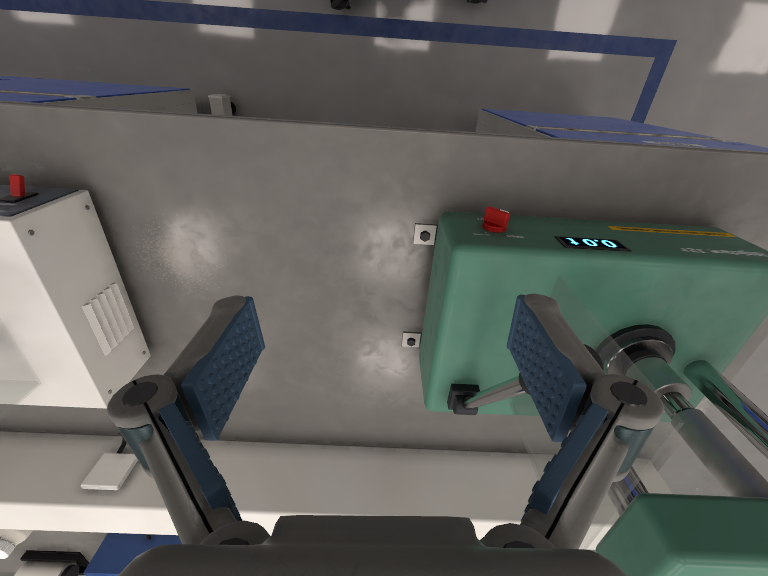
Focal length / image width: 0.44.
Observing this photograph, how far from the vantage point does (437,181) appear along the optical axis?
1.578 feet

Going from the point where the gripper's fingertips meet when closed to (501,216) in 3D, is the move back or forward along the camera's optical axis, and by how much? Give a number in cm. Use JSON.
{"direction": "forward", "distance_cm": 28.8}

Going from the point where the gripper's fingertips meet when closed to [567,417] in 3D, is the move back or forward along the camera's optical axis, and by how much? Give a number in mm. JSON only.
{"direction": "back", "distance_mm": 39}

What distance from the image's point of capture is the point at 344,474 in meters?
0.724

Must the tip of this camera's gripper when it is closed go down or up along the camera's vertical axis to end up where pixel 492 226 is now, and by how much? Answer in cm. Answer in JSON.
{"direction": "up", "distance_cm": 8.7}

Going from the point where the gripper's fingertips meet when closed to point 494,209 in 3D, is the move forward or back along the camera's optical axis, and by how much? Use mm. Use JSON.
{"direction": "forward", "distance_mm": 293}

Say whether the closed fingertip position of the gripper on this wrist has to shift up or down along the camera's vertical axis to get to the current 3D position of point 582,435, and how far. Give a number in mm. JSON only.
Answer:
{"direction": "down", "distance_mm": 20}

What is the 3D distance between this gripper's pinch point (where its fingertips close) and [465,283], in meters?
0.295

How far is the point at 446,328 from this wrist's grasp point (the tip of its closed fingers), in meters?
0.327

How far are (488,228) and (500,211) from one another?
0.024 m

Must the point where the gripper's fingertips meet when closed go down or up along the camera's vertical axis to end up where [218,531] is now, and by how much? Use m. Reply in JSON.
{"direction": "down", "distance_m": 0.031}

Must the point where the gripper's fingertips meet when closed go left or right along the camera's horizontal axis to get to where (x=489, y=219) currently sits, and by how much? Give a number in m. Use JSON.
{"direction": "right", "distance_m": 0.131}

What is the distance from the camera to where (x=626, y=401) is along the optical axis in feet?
0.276

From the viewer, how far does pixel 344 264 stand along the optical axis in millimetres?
548

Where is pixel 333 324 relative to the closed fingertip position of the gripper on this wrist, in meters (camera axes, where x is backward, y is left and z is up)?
(-0.474, 0.088, -0.051)

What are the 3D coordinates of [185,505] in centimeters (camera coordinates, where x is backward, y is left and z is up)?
(-7.3, 4.1, -4.5)

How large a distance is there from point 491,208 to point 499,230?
0.029m

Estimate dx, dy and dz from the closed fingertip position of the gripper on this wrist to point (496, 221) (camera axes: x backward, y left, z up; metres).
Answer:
(-0.295, -0.138, 0.094)

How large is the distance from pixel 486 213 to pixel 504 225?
0.027m

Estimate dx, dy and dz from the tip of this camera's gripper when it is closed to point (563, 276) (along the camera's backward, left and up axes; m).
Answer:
(-0.273, -0.208, 0.026)
